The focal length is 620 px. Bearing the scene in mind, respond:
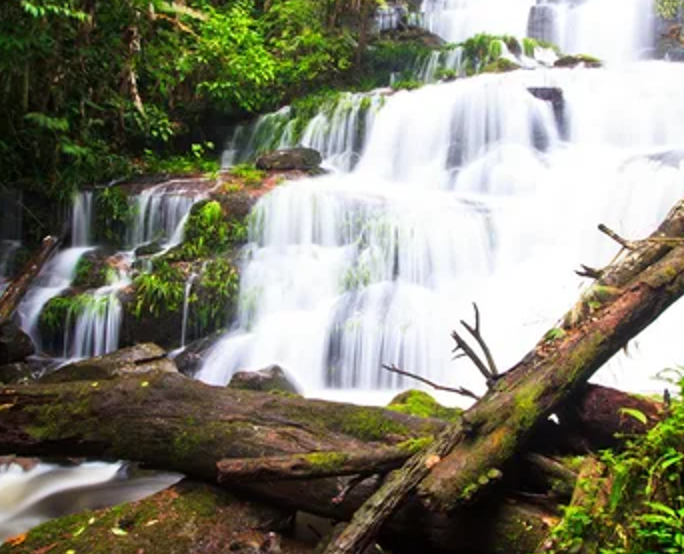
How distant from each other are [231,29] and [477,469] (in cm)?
944

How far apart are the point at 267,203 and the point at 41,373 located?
3837 millimetres

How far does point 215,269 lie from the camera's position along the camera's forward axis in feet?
27.5

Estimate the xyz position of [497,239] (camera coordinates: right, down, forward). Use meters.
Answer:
(2.18, -0.55, 8.71)

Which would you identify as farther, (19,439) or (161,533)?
(19,439)

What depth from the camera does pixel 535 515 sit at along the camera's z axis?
2.98 m

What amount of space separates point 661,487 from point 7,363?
711 cm

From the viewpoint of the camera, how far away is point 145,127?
33.7 ft

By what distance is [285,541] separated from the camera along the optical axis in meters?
3.50

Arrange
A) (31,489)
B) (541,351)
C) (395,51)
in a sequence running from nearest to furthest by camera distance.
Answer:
(541,351) < (31,489) < (395,51)

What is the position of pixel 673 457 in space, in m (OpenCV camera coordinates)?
(0.96, 0.52, 1.85)

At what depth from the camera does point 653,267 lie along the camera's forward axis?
3.67 meters

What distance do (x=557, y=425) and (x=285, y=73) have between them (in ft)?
37.1

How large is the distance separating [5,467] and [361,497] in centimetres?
352

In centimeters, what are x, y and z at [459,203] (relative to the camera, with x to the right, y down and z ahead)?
(184, -118, 966)

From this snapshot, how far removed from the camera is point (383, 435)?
4002 mm

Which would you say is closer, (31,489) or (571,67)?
(31,489)

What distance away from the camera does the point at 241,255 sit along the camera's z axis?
881 cm

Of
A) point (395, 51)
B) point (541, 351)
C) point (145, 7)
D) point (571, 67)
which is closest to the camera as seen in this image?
point (541, 351)

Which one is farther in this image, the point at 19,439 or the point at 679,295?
the point at 19,439

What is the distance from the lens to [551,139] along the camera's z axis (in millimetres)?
10963

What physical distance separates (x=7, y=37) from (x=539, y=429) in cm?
688

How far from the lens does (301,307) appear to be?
8231 millimetres
